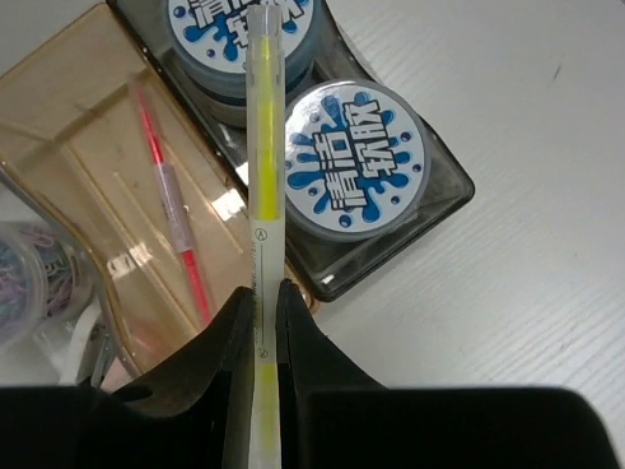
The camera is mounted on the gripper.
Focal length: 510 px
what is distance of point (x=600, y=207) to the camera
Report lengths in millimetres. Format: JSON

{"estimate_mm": 273}

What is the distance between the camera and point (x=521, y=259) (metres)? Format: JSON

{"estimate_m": 0.273}

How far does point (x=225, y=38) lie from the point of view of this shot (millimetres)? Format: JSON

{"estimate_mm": 195}

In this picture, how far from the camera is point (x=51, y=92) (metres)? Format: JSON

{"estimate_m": 0.236}

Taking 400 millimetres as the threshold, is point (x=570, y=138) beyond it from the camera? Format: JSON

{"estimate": false}

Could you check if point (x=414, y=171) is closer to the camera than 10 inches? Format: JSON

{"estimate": true}

